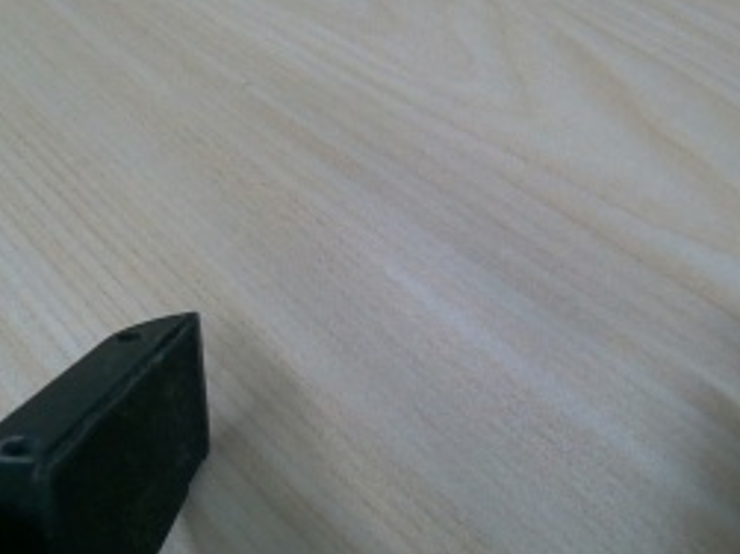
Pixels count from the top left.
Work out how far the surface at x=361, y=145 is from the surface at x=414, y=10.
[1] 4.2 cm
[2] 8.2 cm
[1]
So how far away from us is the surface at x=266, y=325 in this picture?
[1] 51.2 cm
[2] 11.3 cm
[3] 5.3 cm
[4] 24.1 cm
[2]
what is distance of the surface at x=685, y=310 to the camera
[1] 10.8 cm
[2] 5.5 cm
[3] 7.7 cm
[1]
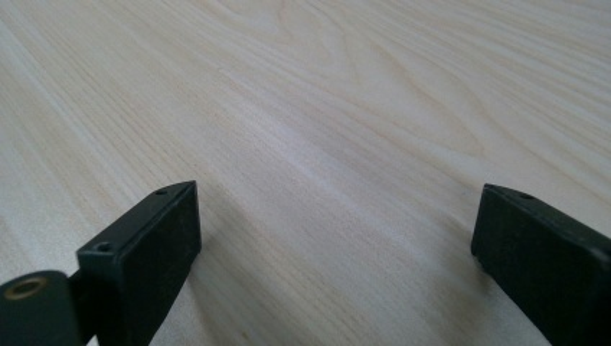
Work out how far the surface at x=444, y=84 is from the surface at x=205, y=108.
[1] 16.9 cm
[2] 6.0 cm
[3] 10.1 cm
[3]
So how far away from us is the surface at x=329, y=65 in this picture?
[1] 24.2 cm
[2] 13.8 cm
[2]
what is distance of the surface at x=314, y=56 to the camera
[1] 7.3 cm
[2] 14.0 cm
[2]
